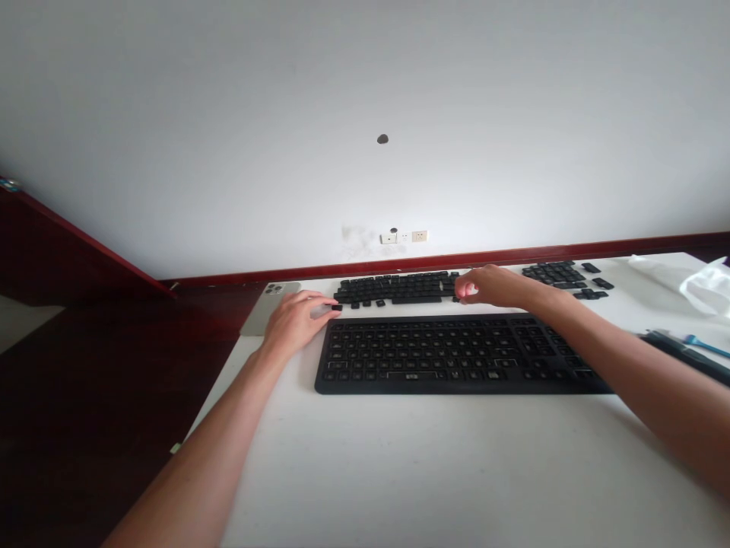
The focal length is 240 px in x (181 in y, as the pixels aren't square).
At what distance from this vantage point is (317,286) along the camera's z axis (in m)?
0.523

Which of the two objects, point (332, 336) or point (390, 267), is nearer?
point (332, 336)

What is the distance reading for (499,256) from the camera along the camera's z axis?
56.17 inches

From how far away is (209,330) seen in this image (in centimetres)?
181.5

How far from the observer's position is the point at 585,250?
1378 millimetres

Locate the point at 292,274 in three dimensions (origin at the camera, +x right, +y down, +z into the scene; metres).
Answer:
(-0.526, 0.007, 1.746)

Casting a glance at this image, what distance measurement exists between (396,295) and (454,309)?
0.112 m

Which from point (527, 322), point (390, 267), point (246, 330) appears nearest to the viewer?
point (527, 322)

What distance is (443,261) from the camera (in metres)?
1.523

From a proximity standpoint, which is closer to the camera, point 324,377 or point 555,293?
point 555,293

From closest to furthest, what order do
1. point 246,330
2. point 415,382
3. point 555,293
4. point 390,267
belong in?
point 555,293
point 415,382
point 246,330
point 390,267

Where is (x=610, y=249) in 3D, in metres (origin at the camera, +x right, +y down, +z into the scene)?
(1.553, -0.205, 1.403)

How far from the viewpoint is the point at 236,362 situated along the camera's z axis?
0.401m

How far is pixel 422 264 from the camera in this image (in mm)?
1559

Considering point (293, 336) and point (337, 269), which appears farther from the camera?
point (337, 269)

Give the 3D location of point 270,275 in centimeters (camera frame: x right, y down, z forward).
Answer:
(-68.9, 1.7, 177.2)

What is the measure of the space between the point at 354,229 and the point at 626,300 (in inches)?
43.42

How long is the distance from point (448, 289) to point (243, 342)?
15.69 inches

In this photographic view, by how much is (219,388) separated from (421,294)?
384 millimetres

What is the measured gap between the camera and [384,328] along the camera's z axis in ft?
1.295

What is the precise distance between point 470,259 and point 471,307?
119.9 cm

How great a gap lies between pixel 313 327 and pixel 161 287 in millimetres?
1826

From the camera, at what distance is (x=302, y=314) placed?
0.380 meters
